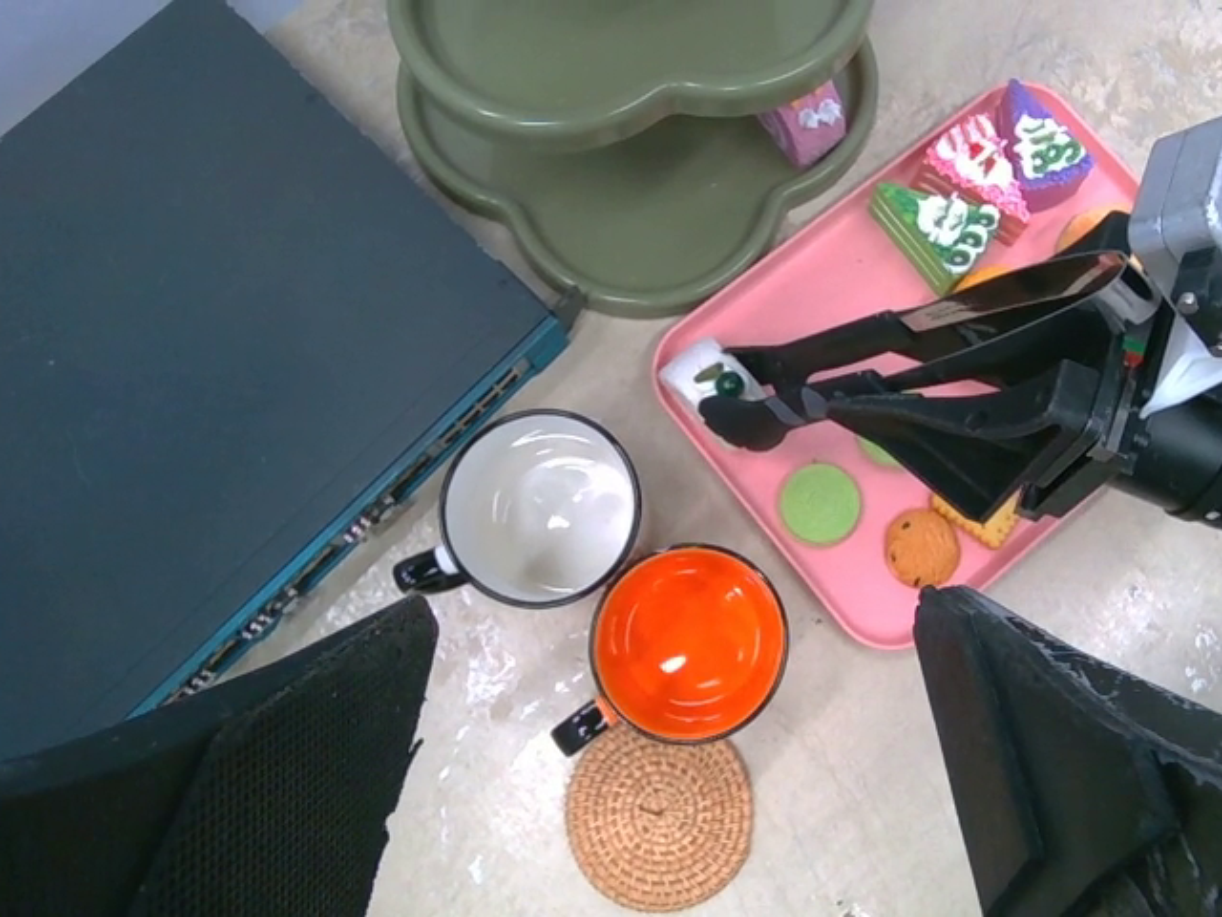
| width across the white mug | 0.089 meters |
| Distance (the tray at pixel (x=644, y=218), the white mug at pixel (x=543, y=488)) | 0.191 meters |
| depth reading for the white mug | 0.375 meters |
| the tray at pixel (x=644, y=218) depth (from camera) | 0.480 meters |
